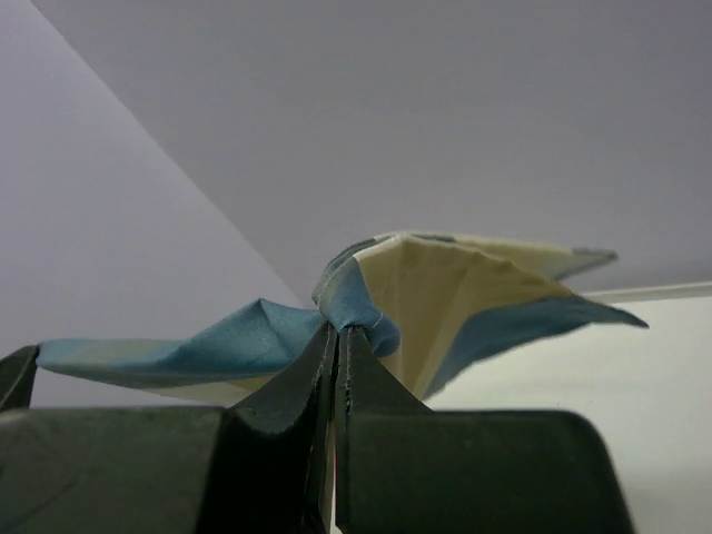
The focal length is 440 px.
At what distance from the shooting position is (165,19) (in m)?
0.681

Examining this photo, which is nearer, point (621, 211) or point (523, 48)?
point (523, 48)

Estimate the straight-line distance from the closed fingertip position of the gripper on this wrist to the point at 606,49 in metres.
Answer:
0.520

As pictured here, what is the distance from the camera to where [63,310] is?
760mm

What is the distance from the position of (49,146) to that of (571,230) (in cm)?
89.7

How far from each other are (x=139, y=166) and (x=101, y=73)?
7.07 inches

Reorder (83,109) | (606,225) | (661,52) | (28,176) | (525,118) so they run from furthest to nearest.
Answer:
(83,109)
(28,176)
(606,225)
(525,118)
(661,52)

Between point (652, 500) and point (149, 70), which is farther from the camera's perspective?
point (149, 70)

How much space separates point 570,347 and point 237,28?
69.5 cm

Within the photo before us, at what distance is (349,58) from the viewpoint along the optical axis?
615 mm

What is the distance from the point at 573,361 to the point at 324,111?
54.3 centimetres

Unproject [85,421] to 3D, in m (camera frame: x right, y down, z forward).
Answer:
(-0.021, 0.012, 0.034)

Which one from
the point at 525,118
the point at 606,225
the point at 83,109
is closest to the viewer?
the point at 525,118

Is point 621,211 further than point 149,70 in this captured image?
No

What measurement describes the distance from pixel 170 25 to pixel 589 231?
2.388ft

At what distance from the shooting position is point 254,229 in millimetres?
1017

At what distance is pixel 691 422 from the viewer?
51.2 cm

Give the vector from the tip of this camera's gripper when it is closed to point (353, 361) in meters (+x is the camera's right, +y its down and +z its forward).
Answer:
(0.004, 0.002, -0.047)

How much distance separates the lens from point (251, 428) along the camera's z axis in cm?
4.1

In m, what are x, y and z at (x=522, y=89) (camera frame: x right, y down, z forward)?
(0.210, -0.231, 0.559)

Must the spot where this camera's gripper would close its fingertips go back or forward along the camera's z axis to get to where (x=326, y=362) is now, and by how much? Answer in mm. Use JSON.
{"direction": "back", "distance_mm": 47}

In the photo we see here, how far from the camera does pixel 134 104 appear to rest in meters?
0.859

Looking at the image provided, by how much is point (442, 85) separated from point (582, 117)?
185 mm

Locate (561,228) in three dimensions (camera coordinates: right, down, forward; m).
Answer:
(0.318, -0.065, 0.686)

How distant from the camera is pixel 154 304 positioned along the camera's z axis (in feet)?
2.893

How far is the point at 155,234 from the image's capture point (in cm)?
90.0

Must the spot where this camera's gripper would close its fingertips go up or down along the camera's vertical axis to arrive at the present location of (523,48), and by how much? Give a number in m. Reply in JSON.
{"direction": "up", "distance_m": 0.285}
